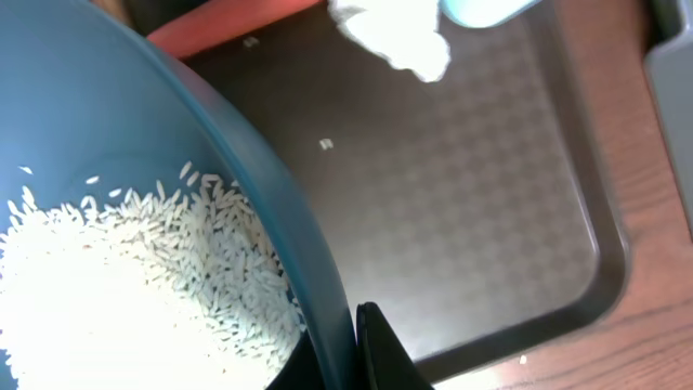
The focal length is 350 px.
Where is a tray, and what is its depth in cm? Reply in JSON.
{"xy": [446, 168], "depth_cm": 24.5}
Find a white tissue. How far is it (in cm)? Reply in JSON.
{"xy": [391, 26], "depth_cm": 21.8}
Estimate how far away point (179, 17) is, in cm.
22.6
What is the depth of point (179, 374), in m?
0.12
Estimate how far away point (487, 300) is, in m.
0.25
